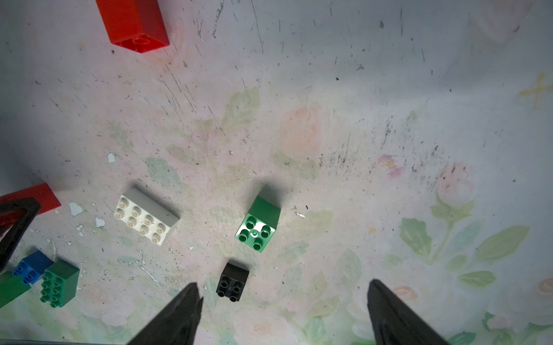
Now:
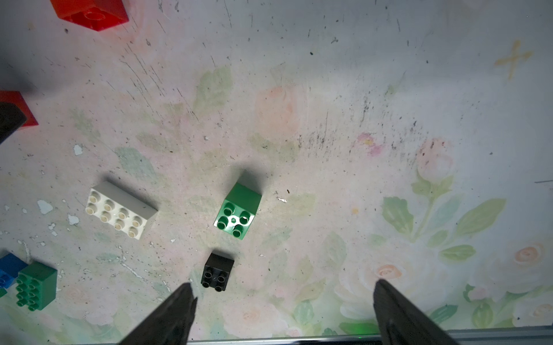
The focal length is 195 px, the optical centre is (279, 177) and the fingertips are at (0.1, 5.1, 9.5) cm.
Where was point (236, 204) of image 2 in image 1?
[257, 218]
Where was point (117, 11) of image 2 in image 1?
[160, 36]
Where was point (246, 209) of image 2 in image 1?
[267, 223]
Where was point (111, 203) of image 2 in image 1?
[138, 210]
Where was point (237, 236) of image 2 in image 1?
[257, 249]
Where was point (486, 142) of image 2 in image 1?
[508, 169]
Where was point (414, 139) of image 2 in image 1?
[435, 162]
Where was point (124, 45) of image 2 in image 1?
[163, 66]
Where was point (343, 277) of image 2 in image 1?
[357, 295]
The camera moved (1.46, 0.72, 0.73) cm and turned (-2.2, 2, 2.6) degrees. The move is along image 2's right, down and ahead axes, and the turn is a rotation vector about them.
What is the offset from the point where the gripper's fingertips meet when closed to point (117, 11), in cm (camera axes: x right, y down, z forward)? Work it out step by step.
In image 1: (160, 36)
Lens distortion: small
With the camera's turn undone = (160, 36) rotated by (2.2, -2, -2.6) degrees = (140, 27)
Disparity in x = 140 − 117 = 23 px
Pixels from centre = 140 − 279 = -139 px
Depth = (focal length × move right − pixels from centre × move ahead) ÷ disparity = (195 × 1.46 − (-139) × 0.73) ÷ 23 = (284.7 − (-101.47)) ÷ 23 = 386.17 ÷ 23 = 16.8 cm
Right of the camera ≈ -14.0 cm
Down from the camera ≈ -13.5 cm
From the fingertips = (right, down, depth) − fingertips = (-14.0, -13.5, 16.8) − (0.1, 5.1, 9.5) = (-14.1, -18.6, 7.3) cm
Would the fingertips close on that exact spot? no
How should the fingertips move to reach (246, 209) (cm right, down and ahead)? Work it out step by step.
In image 1: (267, 223)
Lens distortion: small
With the camera's turn undone = (267, 223) rotated by (2.2, -2, -2.6) degrees = (262, 216)
Disparity in x = 262 − 246 = 16 px
Pixels from centre = 262 − 279 = -17 px
Depth = (focal length × move right − pixels from centre × move ahead) ÷ disparity = (195 × 1.46 − (-17) × 0.73) ÷ 16 = (284.7 − (-12.41)) ÷ 16 = 297.11 ÷ 16 = 18.6 cm
Right of the camera ≈ -3.1 cm
Down from the camera ≈ 2.8 cm
From the fingertips = (right, down, depth) − fingertips = (-3.1, 2.8, 18.6) − (0.1, 5.1, 9.5) = (-3.2, -2.3, 9.1) cm
Would the fingertips close on that exact spot? no
